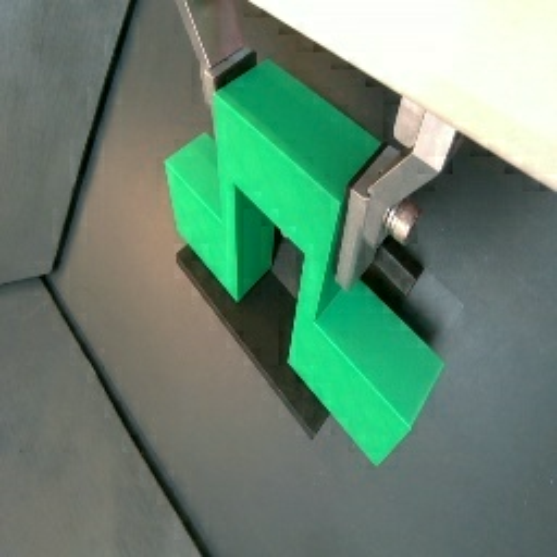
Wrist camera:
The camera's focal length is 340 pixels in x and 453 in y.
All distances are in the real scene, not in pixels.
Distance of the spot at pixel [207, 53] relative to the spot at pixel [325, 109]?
4.9 centimetres
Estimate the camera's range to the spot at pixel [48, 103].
28.3 centimetres
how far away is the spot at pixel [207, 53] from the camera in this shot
13.2 centimetres
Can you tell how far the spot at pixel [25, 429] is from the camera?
29.6 centimetres
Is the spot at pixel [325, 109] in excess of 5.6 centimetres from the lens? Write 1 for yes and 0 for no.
1
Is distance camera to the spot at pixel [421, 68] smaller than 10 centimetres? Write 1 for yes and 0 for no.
1
